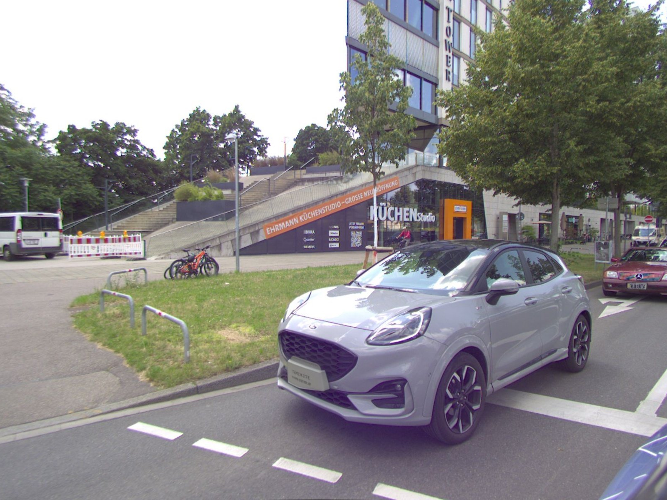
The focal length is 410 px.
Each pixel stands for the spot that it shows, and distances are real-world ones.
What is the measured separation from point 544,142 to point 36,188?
4036cm

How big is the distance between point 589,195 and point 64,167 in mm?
42389

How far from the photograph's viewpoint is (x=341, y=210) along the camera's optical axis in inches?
1053

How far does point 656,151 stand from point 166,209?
28.4 metres

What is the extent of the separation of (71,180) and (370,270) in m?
42.2

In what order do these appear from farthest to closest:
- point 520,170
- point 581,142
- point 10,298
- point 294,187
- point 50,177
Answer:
1. point 50,177
2. point 294,187
3. point 581,142
4. point 520,170
5. point 10,298

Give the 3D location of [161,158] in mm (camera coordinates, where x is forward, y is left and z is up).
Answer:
(50143, 21224, 10772)

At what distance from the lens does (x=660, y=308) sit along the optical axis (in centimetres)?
917

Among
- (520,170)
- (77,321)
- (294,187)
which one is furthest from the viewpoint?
(294,187)

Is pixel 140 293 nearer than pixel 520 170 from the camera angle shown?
Yes

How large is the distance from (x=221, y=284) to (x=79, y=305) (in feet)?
11.2

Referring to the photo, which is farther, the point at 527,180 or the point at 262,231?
the point at 262,231

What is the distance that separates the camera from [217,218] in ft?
80.1

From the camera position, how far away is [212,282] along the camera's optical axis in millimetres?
11353

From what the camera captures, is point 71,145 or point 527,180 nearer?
point 527,180

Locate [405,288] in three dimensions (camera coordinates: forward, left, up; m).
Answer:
(3.87, -0.67, -0.35)

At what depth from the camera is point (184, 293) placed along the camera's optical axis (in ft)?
30.5

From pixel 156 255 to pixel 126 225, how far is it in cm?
841

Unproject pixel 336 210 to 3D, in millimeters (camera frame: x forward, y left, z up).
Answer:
(26437, -172, 2466)

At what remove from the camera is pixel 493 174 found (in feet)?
48.6

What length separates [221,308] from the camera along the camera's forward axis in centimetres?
778

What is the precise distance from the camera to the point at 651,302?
9.92m

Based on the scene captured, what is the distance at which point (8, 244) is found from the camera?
18469 mm
